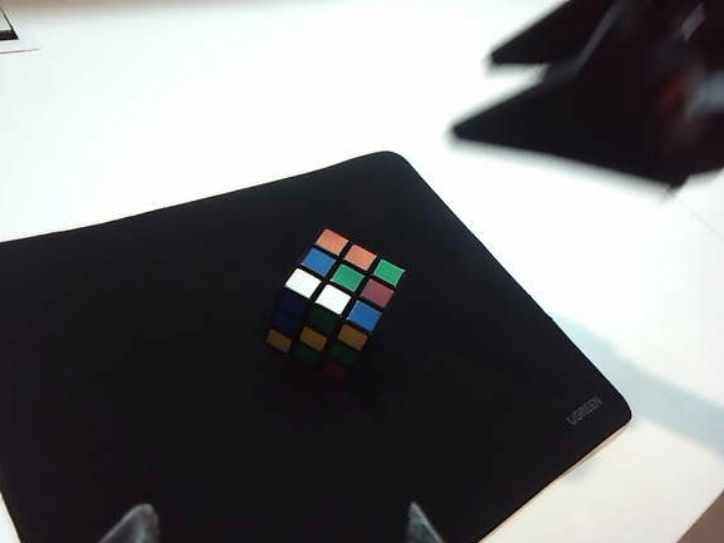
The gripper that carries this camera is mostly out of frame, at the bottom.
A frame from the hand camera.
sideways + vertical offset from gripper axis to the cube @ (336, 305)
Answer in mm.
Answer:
Right: 9mm, then down: 73mm
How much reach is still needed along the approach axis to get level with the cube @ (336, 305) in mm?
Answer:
208mm
